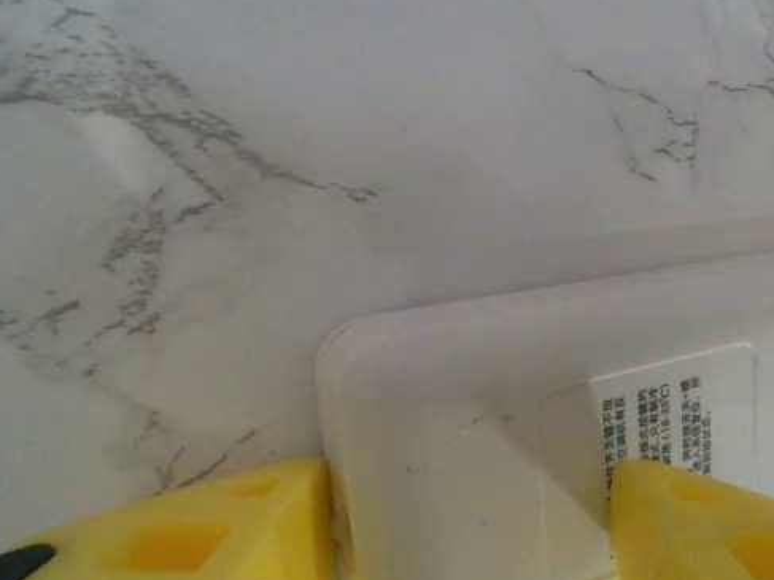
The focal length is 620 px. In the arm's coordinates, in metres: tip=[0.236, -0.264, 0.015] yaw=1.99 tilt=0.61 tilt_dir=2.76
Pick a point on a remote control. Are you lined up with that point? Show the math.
Remote control: at (487, 440)
Spot straight below the gripper: (474, 488)
Gap right in the picture: about -0.004 m
Gap up in the picture: about 0.011 m
Picture right, in the arm's axes = (cos(yaw), sin(yaw)) = (cos(1.99), sin(1.99)) = (-0.407, 0.913)
Picture up, in the arm's axes = (-sin(yaw), cos(yaw)) = (-0.913, -0.407)
Move = gap right * picture right + gap up * picture up = -0.004 * (-0.407, 0.913) + 0.011 * (-0.913, -0.407) = (-0.008, -0.008) m
Goal = tip + move = (0.236, -0.264) + (-0.008, -0.008) = (0.228, -0.272) m
Distance to move = sqrt((-0.008)^2 + (-0.008)^2) = 0.011 m
Lined up (within 0.02 m)? 0.011 < 0.02, so yes
